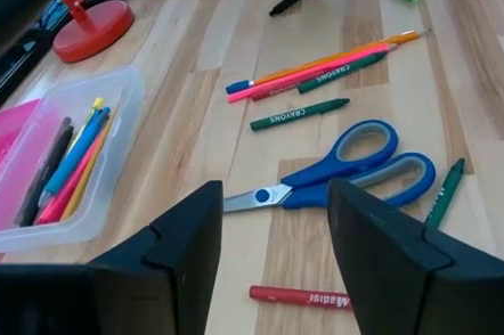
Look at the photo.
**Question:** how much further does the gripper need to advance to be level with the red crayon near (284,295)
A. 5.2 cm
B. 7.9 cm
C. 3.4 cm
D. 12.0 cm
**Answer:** B

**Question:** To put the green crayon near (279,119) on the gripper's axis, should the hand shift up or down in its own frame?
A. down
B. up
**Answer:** A

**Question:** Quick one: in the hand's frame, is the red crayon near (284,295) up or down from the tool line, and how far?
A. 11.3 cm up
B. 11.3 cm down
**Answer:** B

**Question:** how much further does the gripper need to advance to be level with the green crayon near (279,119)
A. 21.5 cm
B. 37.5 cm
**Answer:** A

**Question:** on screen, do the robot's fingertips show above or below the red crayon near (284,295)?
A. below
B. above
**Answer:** B

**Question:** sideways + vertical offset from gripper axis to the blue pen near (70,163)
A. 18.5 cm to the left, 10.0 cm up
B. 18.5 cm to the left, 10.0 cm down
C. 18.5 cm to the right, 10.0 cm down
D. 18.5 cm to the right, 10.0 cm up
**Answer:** B

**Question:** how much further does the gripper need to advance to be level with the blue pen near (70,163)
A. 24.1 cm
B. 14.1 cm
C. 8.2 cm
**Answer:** A

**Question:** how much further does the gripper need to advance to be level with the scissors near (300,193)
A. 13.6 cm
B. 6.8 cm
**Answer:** A

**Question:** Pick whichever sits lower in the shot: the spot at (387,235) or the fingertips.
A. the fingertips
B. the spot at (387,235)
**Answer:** B

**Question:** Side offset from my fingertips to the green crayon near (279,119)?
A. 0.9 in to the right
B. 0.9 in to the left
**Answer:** A

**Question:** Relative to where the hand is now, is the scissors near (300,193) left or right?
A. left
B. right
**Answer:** B

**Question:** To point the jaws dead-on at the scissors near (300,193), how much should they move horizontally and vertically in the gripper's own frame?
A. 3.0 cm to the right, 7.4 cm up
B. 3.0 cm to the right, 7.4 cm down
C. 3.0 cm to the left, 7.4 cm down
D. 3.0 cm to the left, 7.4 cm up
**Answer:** B

